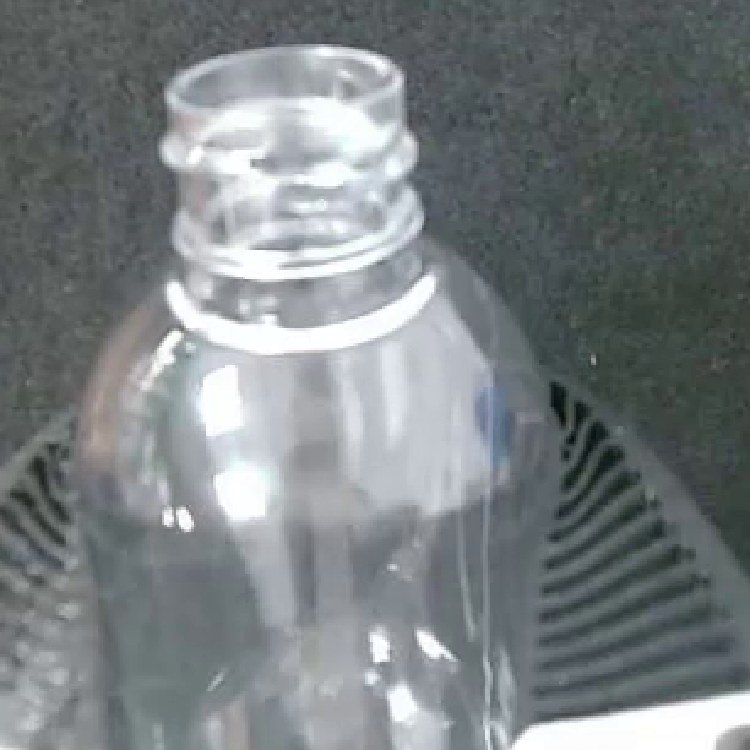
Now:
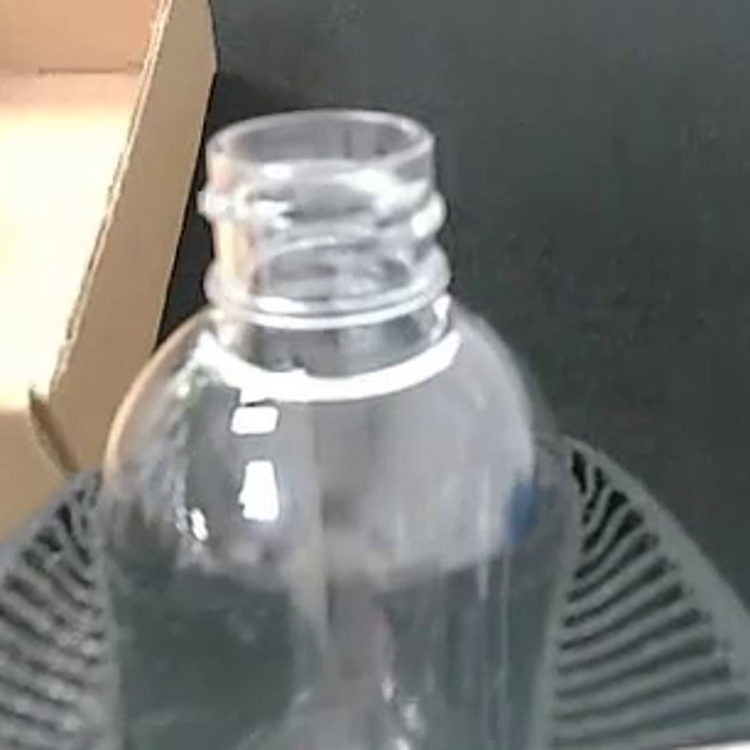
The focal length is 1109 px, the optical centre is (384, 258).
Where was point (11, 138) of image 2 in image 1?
out of view
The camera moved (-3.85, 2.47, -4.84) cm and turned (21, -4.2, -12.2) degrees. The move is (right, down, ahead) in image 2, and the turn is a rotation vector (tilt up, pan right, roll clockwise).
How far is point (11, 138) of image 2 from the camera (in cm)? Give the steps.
In image 1: out of view, so can't triangulate
Depth ~ 32.5 cm
